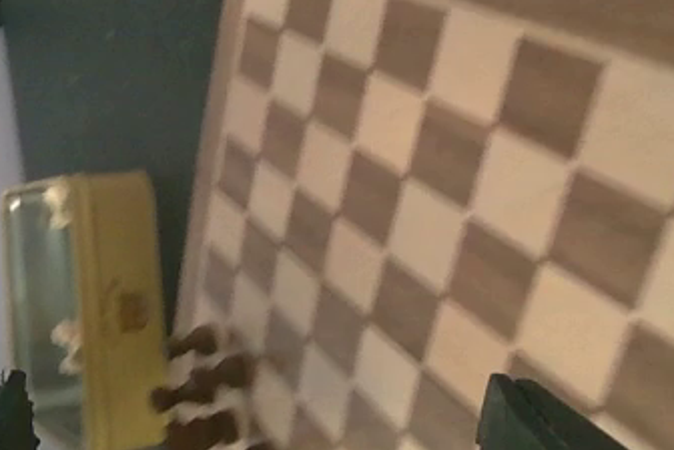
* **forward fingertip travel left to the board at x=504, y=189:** 14 cm.
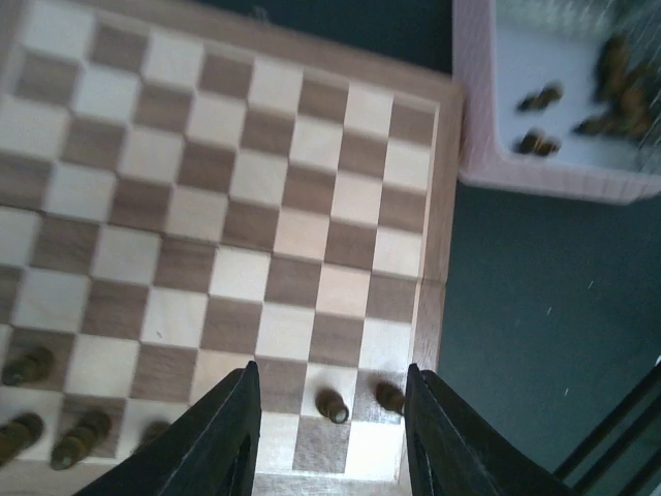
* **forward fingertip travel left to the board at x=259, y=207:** 15 cm.
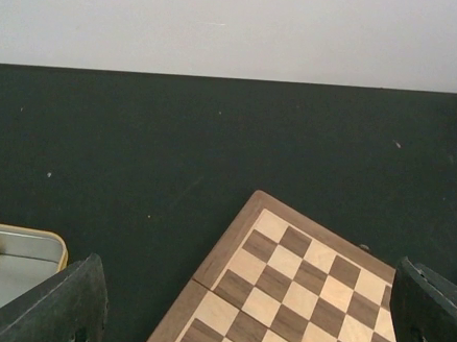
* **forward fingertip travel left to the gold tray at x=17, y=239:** 21 cm.
